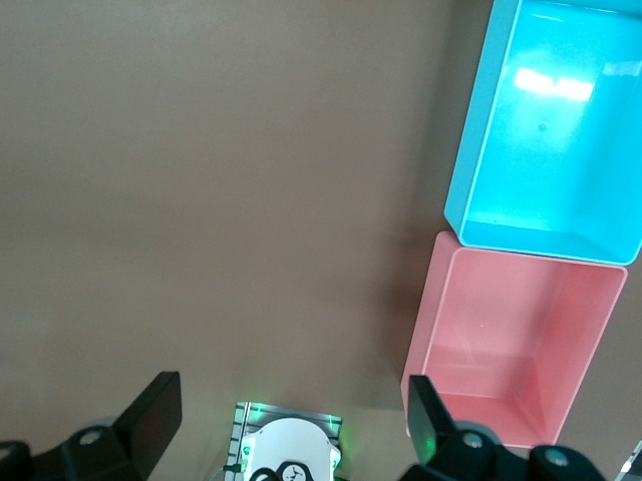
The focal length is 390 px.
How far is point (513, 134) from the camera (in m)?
0.55
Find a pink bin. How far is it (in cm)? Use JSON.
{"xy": [509, 328], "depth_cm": 65.3}
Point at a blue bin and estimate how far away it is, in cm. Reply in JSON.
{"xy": [547, 184], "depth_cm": 57.5}
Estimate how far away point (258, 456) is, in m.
0.65
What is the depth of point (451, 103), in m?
0.54
